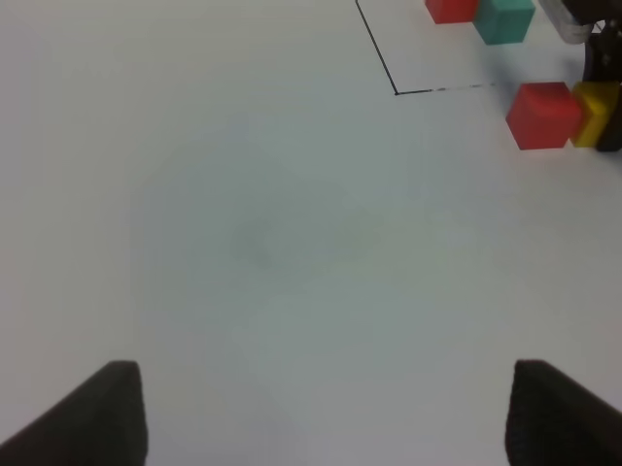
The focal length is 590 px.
Prompt: closer one? the point at (475, 69) / the point at (498, 358)
Answer in a sentence.
Response: The point at (498, 358) is closest.

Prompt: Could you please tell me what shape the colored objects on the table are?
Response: Cubes

Prompt: Distance of the point at (523, 145) from the lens? Tell me briefly.
Response: Somewhere near 50cm.

Prompt: What depth does the camera see the point at (447, 286) at? Tell me briefly.
Response: 42cm.

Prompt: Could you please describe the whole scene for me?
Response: A pale, plain surface fills most of the view, with thin black lines meeting at a corner near the top. Red, green and yellow blocks sit toward the upper right, where a black mechanical part reaches in beside the yellow one. Two dark, blurry shapes, likely the gripper's fingertips, appear at the bottom corners.

Prompt: State how much farther from the camera the point at (527, 52) is than the yellow cube at pixel (590, 115). Tell me briefly.
Response: Approximately 10cm.

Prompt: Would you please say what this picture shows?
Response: It shows a mostly empty pale surface with a few small colored blocks near the top right corner, one of them beside a black gripper-like part.

